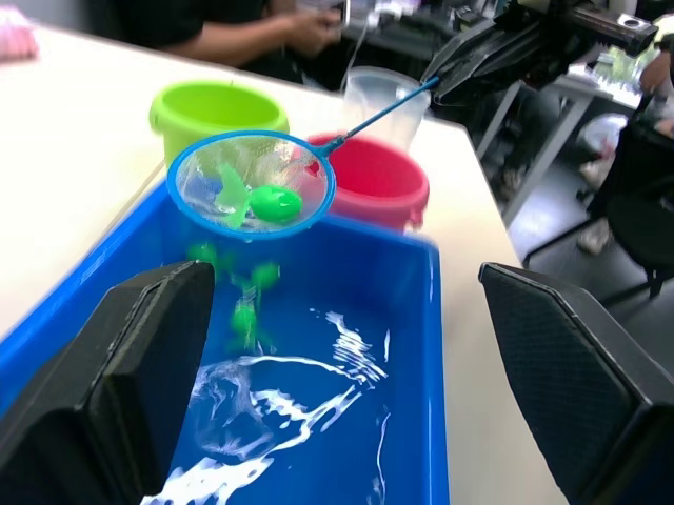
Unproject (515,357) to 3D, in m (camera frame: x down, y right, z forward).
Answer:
(0.021, 0.036, 0.084)

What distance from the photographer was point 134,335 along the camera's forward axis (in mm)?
60

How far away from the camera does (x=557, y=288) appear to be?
0.247 feet

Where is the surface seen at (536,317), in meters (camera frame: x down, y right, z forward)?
(0.011, 0.036, 0.075)

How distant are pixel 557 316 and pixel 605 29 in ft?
0.641

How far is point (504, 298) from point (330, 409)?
0.169m

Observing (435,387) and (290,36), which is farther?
(290,36)

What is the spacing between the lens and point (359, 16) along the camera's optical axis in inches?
38.77

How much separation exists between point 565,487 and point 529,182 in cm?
118.1

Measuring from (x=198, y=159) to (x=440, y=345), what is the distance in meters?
0.148

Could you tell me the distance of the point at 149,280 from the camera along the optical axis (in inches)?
3.03

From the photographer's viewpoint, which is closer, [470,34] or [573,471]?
[573,471]

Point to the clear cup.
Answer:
(382, 100)

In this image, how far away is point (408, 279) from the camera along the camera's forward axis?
275mm

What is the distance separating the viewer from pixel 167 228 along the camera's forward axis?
26.1 centimetres

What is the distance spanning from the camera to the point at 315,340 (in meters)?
0.267

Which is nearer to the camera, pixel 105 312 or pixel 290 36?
pixel 105 312

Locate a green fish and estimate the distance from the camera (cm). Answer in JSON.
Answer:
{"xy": [276, 202], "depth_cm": 18.4}

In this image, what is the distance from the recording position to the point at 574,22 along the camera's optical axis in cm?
20.4
